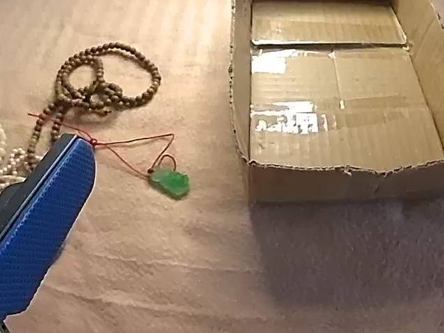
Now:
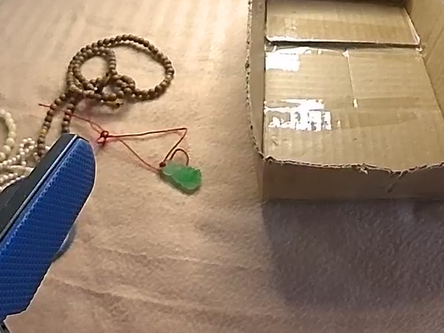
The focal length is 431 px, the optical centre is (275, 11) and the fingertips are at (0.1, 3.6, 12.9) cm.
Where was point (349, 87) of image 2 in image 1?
[336, 88]
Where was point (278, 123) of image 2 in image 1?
[265, 126]
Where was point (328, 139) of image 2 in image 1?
[315, 141]
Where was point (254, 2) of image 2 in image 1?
[238, 6]
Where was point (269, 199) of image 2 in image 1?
[256, 202]
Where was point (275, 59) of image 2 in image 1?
[262, 62]
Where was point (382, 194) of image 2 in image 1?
[370, 194]
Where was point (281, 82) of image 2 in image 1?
[267, 85]
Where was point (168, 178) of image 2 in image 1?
[156, 184]
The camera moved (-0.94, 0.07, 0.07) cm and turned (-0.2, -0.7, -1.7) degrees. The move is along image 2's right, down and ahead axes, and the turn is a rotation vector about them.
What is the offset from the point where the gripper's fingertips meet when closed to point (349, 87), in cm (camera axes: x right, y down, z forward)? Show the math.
Match in image 1: (336, 88)
Lens distortion: too large to triangulate
Depth by eye ≈ 36.9 cm
Right of the camera ≈ 6.5 cm
Down from the camera ≈ 6.6 cm
Offset = (right, down, depth) − fingertips = (6.5, 6.6, 36.9) − (0.1, 3.6, 12.9) = (6.4, 3.0, 24.0) cm
Between the fingers? no
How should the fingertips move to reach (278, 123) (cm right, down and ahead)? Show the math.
Match in image 1: (265, 126)
Lens distortion: too large to triangulate
Depth by eye ≈ 33.3 cm
Right of the camera ≈ 0.2 cm
Down from the camera ≈ 8.8 cm
Offset = (right, down, depth) − fingertips = (0.2, 8.8, 33.3) − (0.1, 3.6, 12.9) = (0.1, 5.2, 20.4) cm
Between the fingers? no
